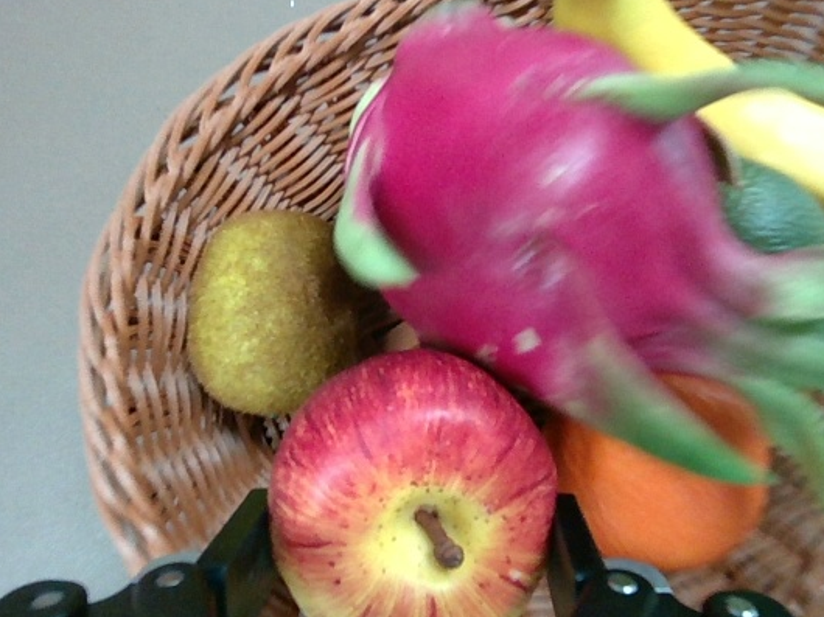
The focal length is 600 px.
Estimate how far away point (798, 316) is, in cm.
11.7
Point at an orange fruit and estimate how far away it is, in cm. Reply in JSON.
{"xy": [652, 512], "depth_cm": 17.0}
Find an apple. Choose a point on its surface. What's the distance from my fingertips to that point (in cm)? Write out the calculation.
Where the fingertips would meet: at (413, 540), depth ≈ 16.4 cm
Apple: at (412, 477), depth ≈ 12.8 cm
Ahead = object depth - fingertip depth = 12.8 - 16.4 = -3.6 cm
Right of the fingertips ≈ 0.2 cm
Down from the fingertips ≈ -2.7 cm
Total distance = sqrt(ahead^2 + right^2 + down^2) = sqrt((-3.6)^2 + 0.2^2 + (-2.7)^2) = 4.5 cm
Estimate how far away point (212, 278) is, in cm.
18.2
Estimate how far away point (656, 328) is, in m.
0.115
